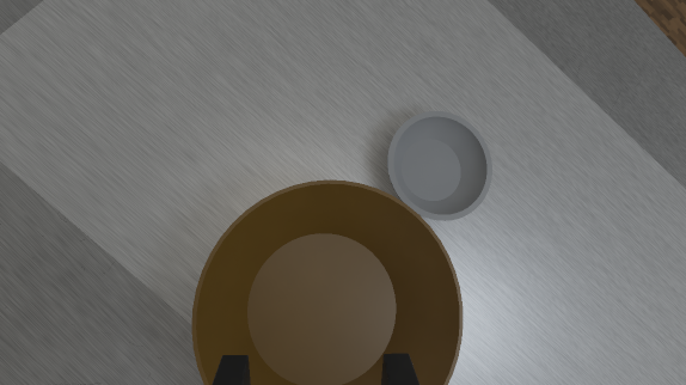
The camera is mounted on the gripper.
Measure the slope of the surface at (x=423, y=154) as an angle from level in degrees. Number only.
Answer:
0
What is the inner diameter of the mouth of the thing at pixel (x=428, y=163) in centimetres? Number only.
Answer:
7.8
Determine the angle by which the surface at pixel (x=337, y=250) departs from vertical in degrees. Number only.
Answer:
90
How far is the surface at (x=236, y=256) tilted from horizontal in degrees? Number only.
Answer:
53
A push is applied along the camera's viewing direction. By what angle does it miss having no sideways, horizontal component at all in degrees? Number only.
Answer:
15
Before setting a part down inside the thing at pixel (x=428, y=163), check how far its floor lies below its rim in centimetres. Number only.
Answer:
1.8
